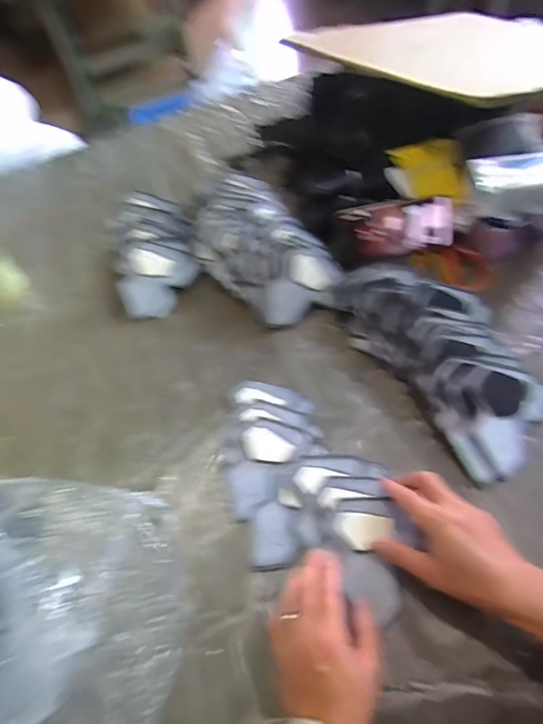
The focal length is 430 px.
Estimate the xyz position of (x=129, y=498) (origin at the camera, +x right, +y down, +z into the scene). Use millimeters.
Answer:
(-163, 156, 486)

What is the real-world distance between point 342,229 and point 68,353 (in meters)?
0.448

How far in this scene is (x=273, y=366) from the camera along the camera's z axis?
0.588m

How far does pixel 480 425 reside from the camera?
472mm

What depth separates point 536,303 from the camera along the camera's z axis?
1.856ft

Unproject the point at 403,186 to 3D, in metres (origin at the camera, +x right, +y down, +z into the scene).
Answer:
(0.199, -0.265, 0.641)

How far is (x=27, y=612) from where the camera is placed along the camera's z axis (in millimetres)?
409

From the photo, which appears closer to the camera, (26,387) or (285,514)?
(285,514)

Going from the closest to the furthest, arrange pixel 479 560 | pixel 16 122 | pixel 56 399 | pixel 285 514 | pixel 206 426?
pixel 479 560 → pixel 285 514 → pixel 206 426 → pixel 56 399 → pixel 16 122

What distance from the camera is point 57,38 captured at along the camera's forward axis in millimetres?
2142

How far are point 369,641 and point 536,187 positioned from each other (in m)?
0.607

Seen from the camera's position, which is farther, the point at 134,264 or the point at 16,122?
the point at 16,122

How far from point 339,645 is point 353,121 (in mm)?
790

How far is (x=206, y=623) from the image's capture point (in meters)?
0.418

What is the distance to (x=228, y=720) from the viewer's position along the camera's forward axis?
0.376 meters

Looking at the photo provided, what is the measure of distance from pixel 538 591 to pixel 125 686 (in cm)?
36.1

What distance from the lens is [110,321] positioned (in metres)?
0.664

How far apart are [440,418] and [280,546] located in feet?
0.754

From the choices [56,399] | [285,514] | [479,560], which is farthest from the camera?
[56,399]

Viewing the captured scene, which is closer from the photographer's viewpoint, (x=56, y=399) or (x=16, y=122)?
(x=56, y=399)

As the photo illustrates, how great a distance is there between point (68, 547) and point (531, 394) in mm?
544

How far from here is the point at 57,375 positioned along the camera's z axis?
633mm

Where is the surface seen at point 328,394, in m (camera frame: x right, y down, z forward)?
(0.075, 0.042, 0.558)
